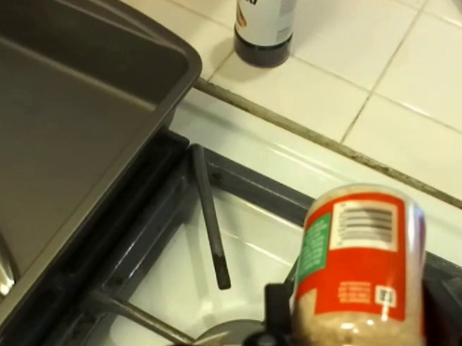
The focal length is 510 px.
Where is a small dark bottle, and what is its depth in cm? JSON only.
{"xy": [264, 13], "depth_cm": 35.6}
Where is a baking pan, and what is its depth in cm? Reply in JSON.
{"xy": [74, 75], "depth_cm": 35.8}
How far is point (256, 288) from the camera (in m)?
0.356
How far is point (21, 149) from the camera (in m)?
0.332
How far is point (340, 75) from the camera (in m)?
0.405
